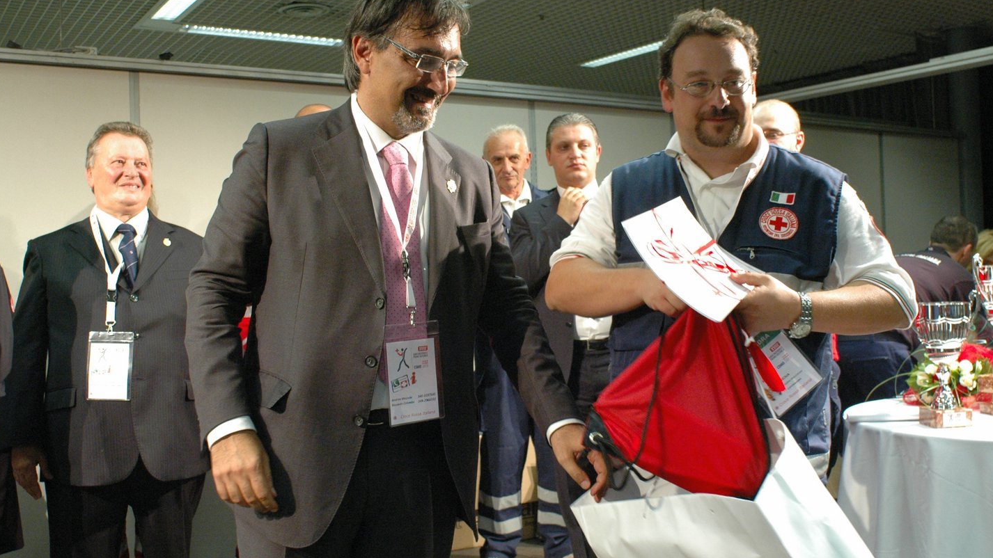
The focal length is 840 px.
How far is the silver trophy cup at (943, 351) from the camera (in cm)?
269.5
